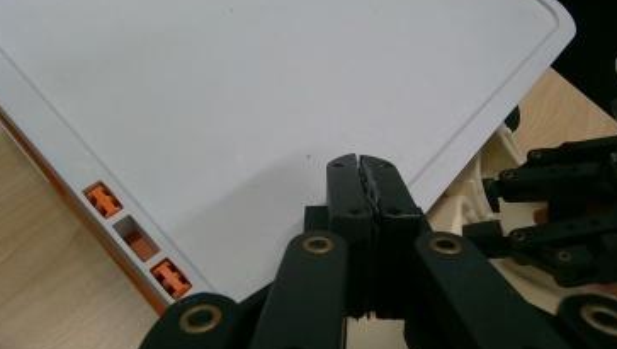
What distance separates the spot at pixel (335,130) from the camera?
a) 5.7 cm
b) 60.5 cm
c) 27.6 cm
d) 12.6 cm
d

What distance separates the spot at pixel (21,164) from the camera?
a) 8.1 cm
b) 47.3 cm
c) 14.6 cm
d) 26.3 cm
d

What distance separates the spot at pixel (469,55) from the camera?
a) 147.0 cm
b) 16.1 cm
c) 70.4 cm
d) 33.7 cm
b

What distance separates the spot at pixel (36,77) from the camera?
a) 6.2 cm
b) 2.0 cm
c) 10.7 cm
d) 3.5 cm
c

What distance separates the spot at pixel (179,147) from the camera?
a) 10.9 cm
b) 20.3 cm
a

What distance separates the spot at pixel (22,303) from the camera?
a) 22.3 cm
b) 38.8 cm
a

